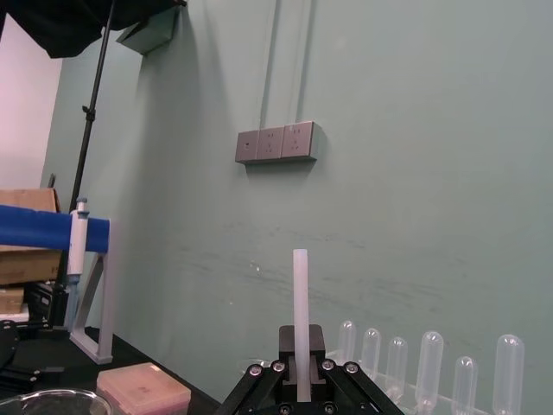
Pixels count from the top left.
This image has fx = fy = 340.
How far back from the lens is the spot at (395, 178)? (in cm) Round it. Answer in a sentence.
The estimated depth of the spot at (395, 178) from the camera is 72 centimetres.

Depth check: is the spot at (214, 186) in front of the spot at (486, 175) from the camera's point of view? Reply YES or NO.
NO

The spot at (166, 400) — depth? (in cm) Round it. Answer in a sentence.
Seen from the camera, the spot at (166, 400) lies at a depth of 45 centimetres.

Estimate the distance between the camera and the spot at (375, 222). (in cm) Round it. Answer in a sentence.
In this image, the depth of the spot at (375, 222) is roughly 73 centimetres.

